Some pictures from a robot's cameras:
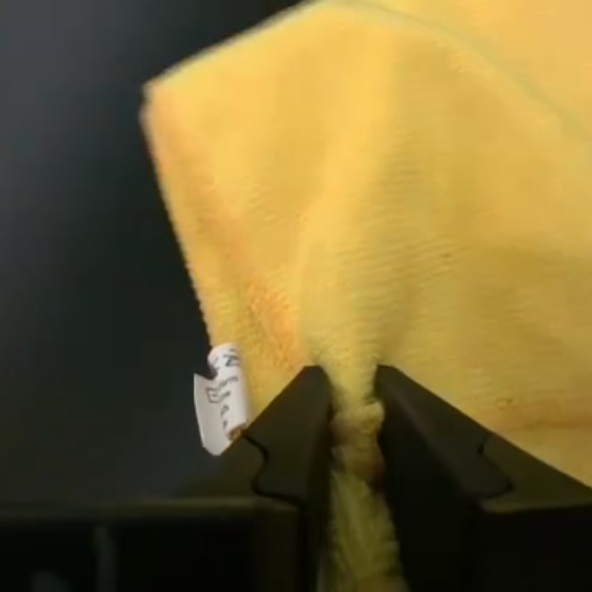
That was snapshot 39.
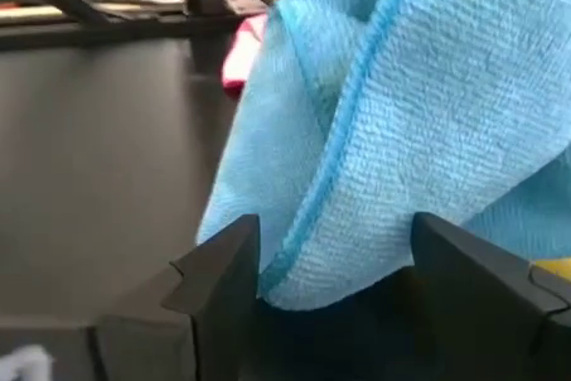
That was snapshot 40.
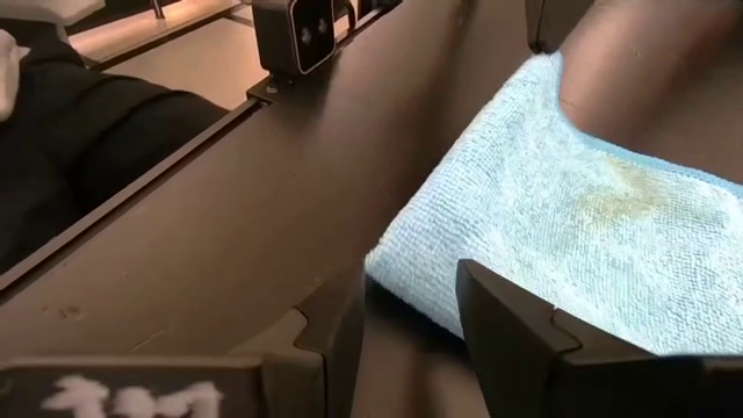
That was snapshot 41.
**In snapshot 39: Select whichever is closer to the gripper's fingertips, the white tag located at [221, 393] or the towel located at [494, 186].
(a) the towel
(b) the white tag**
b

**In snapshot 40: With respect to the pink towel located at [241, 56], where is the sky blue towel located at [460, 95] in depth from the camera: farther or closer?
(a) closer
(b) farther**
a

